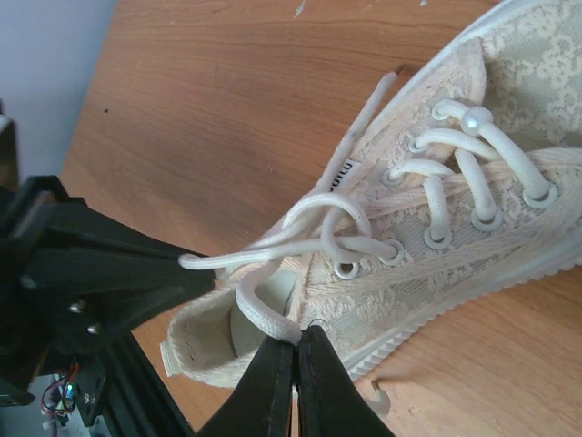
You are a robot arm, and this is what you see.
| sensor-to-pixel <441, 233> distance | 11.6 cm. |
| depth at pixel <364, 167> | 14.3 cm. |
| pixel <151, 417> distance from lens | 30.7 cm. |
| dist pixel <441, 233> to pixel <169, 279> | 12.1 cm. |
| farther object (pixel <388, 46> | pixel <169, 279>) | Pixel <388, 46>. |
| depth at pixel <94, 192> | 47.1 cm. |
